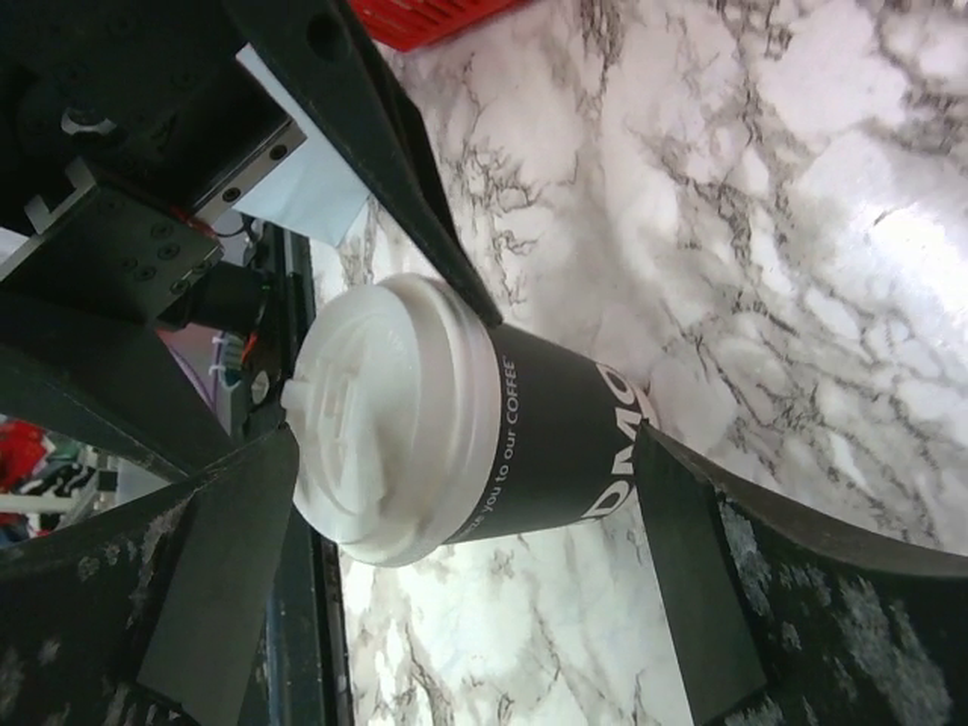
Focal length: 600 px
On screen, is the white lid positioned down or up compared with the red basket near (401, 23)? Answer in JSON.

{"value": "down"}

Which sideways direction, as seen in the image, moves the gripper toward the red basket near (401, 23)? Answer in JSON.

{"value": "left"}

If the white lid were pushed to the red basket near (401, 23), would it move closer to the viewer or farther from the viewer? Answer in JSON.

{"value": "farther"}

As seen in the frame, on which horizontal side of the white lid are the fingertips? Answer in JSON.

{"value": "right"}

